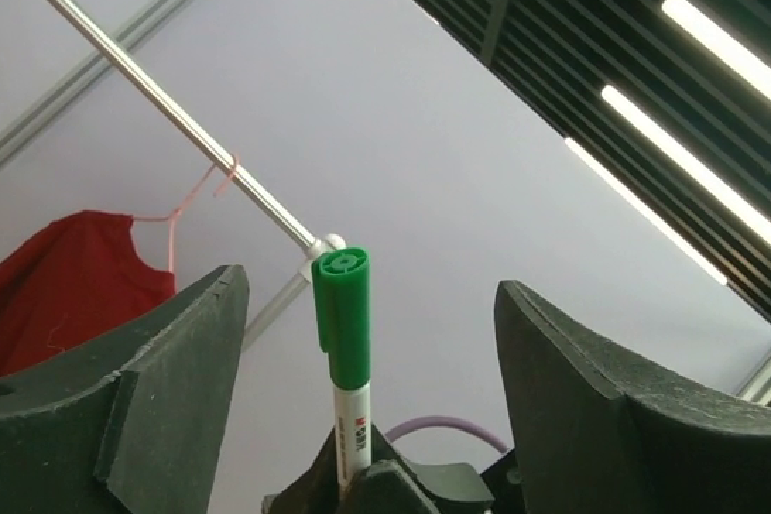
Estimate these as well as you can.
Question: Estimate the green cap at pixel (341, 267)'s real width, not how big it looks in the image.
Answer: 1.2 cm

